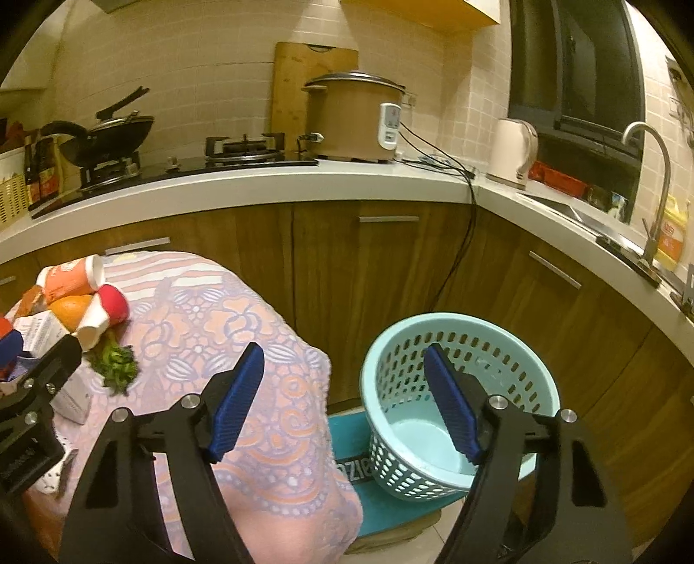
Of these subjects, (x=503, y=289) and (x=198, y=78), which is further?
(x=198, y=78)

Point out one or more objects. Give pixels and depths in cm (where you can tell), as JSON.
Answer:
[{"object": "cable", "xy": [464, 243]}, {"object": "kettle", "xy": [514, 152], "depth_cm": 67.3}, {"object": "light blue perforated basket", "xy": [417, 430], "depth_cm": 44.9}, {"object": "teal stool", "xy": [347, 447], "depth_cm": 43.4}]

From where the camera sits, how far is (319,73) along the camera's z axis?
0.747 meters

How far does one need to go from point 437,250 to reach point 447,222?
0.250 ft

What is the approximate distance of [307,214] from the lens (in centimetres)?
47.5

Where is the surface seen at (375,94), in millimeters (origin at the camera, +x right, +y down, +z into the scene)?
(68, -447, 522)

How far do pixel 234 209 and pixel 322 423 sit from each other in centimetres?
36.6

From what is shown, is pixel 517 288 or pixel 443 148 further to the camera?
pixel 443 148

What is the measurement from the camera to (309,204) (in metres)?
0.466

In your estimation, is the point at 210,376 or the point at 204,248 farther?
the point at 204,248

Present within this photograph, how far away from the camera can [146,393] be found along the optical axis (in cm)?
17.0

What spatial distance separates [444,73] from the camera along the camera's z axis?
0.889 meters

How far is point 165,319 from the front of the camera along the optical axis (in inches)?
9.66

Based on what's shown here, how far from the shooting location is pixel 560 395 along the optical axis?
0.399m

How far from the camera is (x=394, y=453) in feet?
0.679

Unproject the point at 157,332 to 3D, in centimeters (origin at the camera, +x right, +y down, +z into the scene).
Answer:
(-20.1, 5.3, 22.9)

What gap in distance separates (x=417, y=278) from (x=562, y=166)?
0.871 meters

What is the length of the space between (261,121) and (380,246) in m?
0.671
